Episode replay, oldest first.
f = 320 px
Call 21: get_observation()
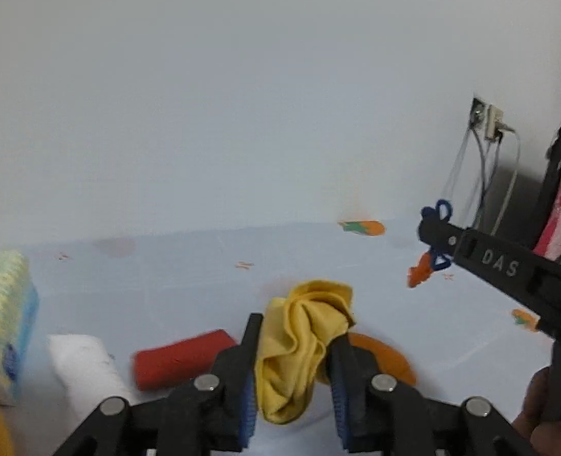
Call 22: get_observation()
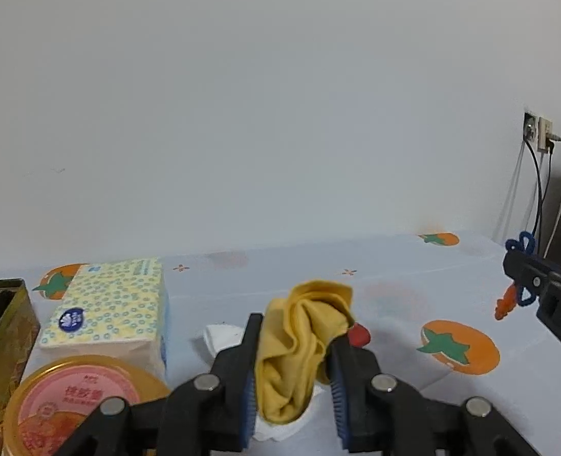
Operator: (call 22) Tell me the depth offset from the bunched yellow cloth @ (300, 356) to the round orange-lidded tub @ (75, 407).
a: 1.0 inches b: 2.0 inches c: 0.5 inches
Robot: a
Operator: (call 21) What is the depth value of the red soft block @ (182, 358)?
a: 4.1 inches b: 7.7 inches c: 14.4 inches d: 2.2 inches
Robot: b
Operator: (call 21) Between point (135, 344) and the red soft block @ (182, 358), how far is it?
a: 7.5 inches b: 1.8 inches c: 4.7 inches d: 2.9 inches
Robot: b
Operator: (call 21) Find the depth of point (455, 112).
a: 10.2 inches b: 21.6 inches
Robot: b
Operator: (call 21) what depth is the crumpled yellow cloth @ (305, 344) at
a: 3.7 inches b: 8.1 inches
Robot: a
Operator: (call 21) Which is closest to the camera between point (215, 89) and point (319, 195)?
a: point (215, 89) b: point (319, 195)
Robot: a
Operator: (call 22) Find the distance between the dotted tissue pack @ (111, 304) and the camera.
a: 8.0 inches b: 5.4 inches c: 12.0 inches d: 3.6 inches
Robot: a
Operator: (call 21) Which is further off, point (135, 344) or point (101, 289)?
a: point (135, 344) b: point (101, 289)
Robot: b
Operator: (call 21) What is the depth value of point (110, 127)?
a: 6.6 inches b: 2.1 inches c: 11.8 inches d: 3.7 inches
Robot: c
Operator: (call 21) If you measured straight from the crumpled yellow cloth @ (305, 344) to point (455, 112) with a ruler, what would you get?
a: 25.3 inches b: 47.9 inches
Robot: a
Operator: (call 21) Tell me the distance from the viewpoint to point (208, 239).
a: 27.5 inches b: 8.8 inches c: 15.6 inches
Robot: c
